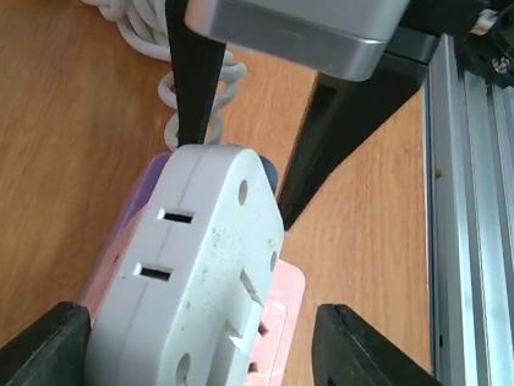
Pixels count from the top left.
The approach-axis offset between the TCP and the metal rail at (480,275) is 17.9 cm.
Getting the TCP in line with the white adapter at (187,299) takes 0.3 cm left and 0.7 cm up.
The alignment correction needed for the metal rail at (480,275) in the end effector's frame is 18.0 cm right and 13.1 cm down.
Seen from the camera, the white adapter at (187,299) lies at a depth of 9.3 cm.
